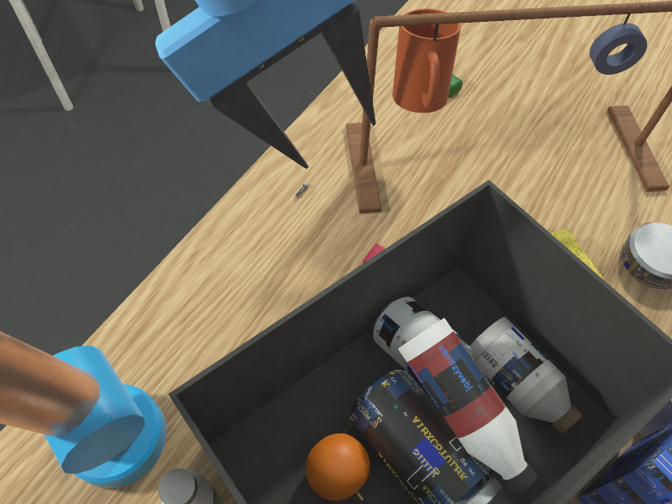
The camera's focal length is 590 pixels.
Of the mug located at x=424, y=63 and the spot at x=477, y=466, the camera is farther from the mug located at x=424, y=63.
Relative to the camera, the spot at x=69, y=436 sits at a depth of 19.4 in.
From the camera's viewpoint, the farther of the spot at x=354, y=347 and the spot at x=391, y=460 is the spot at x=354, y=347.
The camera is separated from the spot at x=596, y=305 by 22.6 in.
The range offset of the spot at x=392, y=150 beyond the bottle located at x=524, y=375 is 9.6 in.
